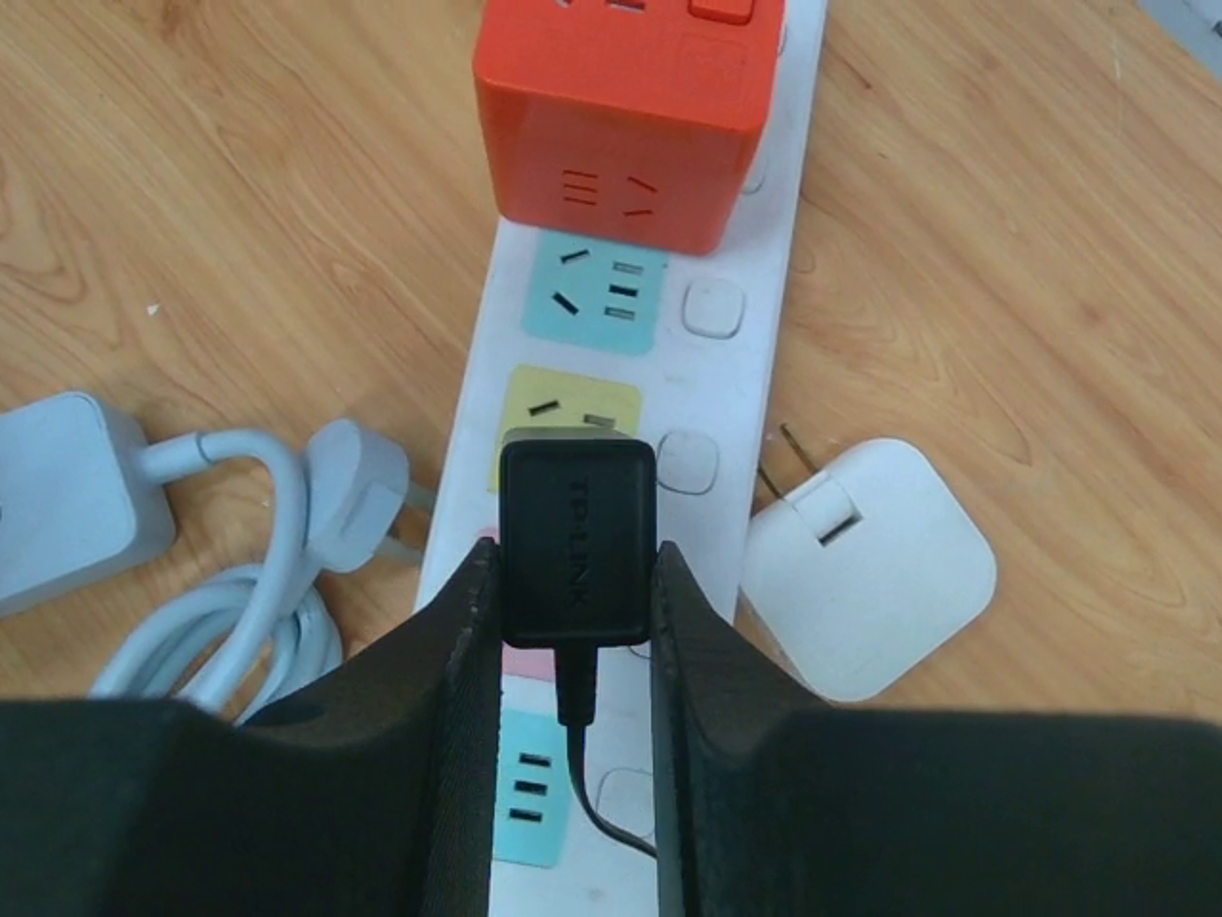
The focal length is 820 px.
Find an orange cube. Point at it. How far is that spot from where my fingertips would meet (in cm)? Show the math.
Where the fingertips would meet: pixel (583, 562), depth ~ 14.9 cm
Orange cube: pixel (625, 115), depth ~ 16.1 cm
Ahead = object depth - fingertip depth = 16.1 - 14.9 = 1.2 cm
Right of the fingertips ~ 0.8 cm
Down from the fingertips ~ -8.6 cm
Distance = sqrt(ahead**2 + right**2 + down**2) = sqrt(1.2**2 + 0.8**2 + (-8.6)**2) = 8.7 cm
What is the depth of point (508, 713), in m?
0.195
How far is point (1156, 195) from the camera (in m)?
0.268
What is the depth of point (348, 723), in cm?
7.1
